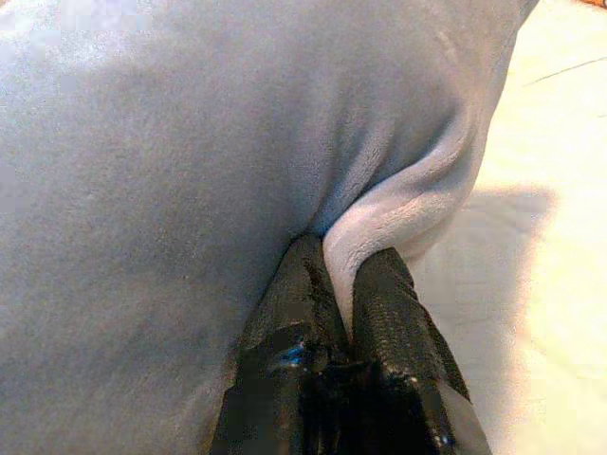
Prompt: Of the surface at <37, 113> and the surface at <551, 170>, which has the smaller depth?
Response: Should be the surface at <37, 113>.

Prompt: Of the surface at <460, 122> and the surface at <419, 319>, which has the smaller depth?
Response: Should be the surface at <419, 319>.

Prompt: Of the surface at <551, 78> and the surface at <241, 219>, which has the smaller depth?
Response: Should be the surface at <241, 219>.

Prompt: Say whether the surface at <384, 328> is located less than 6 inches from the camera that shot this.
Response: Yep

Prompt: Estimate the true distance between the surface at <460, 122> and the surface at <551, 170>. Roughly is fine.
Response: Looks like 16 inches.

